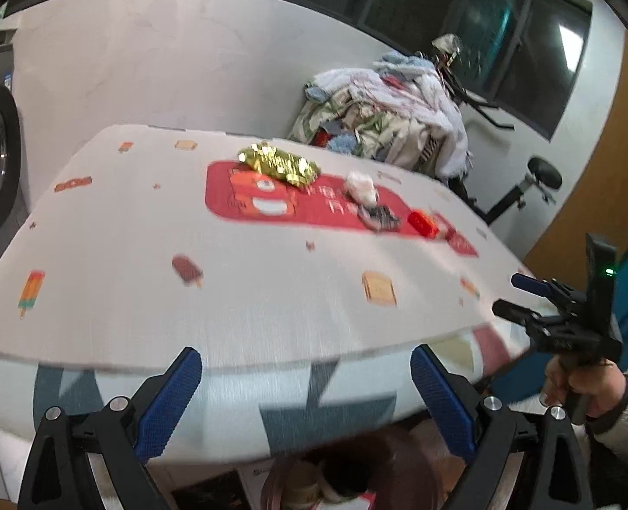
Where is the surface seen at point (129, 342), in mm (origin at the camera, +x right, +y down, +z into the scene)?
(-136, 63, 157)

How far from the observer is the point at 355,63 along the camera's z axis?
1139 millimetres

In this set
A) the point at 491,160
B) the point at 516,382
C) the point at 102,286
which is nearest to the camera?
the point at 102,286

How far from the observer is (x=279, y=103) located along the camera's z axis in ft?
3.739

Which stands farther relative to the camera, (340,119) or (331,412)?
(340,119)

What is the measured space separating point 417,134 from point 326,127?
39.3 cm

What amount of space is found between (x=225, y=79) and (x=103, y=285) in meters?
1.095

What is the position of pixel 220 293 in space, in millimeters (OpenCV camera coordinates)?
(-81, 33, 222)

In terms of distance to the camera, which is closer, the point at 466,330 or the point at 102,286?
the point at 102,286

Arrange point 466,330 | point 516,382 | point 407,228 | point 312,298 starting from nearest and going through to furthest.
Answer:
point 312,298 → point 466,330 → point 407,228 → point 516,382

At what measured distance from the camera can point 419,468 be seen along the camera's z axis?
0.293 m

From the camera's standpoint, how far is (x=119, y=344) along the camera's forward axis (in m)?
0.152

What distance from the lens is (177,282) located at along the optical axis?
21.3 cm

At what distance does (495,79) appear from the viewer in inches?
46.42

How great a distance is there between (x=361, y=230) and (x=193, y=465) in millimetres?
341

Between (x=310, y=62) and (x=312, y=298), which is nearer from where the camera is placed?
(x=312, y=298)

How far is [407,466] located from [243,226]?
0.438 m

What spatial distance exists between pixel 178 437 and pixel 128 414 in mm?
107

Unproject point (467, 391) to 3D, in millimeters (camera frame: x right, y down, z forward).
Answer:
(54, 46, 73)

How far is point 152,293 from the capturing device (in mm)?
195

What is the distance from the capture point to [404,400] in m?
0.206

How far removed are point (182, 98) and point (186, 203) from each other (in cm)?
91.8

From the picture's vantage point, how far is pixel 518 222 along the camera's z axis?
1183 millimetres
